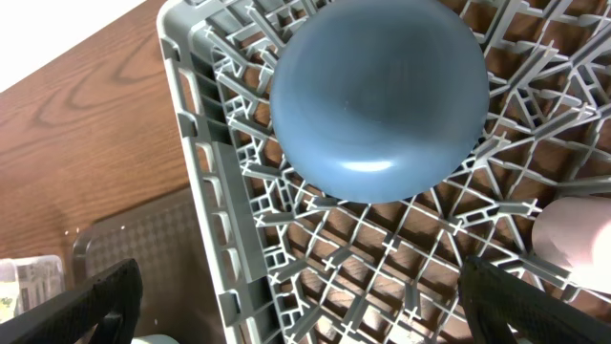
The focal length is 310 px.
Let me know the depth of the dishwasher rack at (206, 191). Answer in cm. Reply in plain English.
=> Close to 32.6 cm.
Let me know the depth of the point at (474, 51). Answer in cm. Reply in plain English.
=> Close to 23.9 cm.
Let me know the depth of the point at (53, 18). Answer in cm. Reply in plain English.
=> Close to 48.7 cm.
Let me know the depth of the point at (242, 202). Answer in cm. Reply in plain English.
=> Close to 36.8 cm.
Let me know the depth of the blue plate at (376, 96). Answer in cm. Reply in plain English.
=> Close to 24.4 cm.
